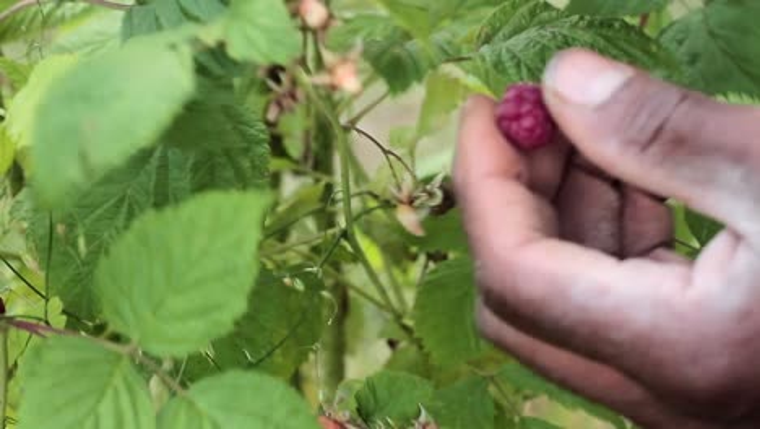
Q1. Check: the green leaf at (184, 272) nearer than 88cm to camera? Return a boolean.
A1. True

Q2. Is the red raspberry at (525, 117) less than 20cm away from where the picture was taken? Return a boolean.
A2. False

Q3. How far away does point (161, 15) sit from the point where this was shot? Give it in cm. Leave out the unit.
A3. 49

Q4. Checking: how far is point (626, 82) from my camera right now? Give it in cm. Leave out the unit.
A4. 43

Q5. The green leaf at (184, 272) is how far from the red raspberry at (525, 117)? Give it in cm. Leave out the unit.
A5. 9

